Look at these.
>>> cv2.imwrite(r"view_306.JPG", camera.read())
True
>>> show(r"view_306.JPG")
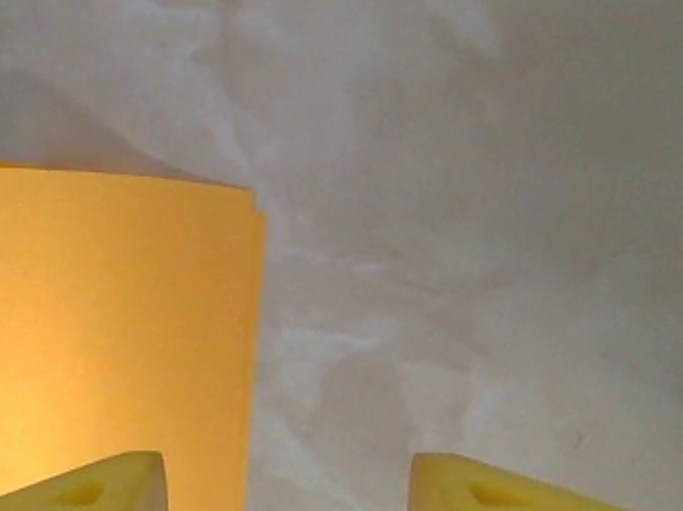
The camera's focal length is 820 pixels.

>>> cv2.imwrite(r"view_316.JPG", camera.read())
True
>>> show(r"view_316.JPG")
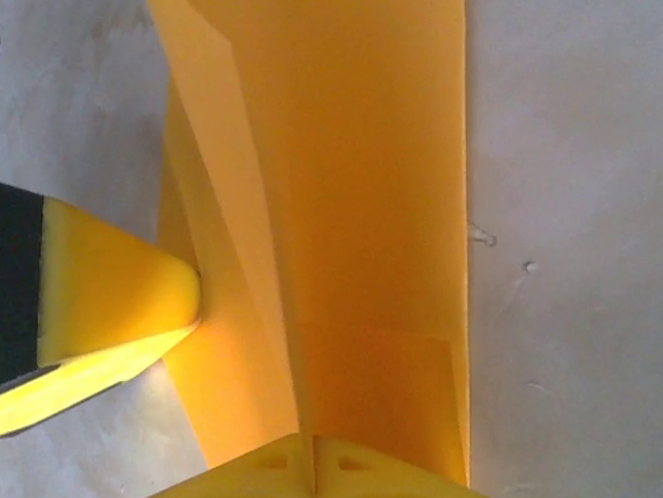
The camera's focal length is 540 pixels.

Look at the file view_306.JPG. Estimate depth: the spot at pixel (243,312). around 15.2cm
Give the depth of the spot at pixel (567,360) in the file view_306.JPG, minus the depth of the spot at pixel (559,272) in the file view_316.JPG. 3.8cm
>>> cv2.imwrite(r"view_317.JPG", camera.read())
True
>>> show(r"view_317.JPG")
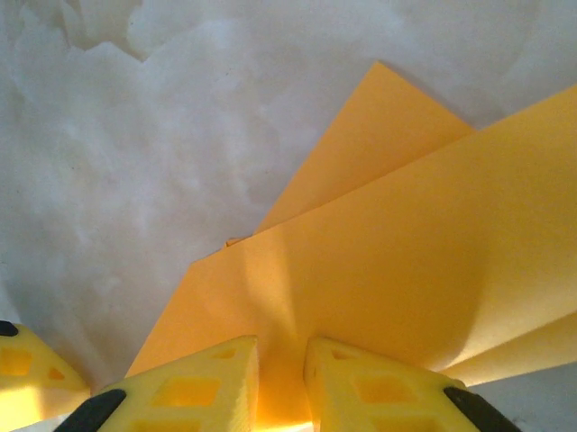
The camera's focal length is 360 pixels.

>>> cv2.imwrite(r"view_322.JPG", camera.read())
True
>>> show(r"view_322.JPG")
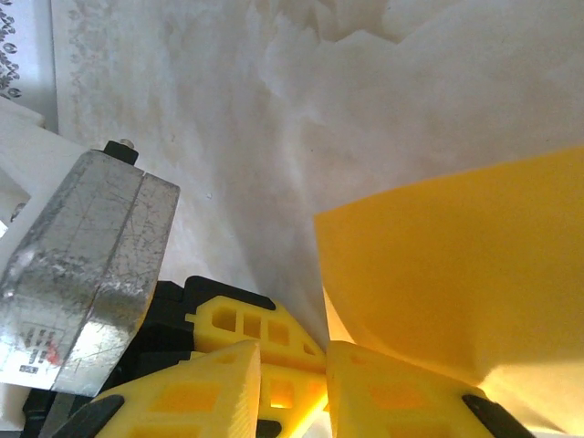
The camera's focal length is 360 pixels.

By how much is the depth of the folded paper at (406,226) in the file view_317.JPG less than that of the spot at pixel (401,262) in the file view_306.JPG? 5.5cm
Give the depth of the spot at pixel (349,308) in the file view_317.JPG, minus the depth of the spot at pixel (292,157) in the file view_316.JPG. -3.2cm
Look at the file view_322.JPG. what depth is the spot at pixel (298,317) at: around 16.4cm
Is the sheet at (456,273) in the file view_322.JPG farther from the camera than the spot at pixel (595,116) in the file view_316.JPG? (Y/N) Y
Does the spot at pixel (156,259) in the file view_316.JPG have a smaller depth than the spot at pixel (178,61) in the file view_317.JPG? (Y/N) N
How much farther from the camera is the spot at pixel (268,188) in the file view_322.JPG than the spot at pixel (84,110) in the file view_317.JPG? 5.0cm
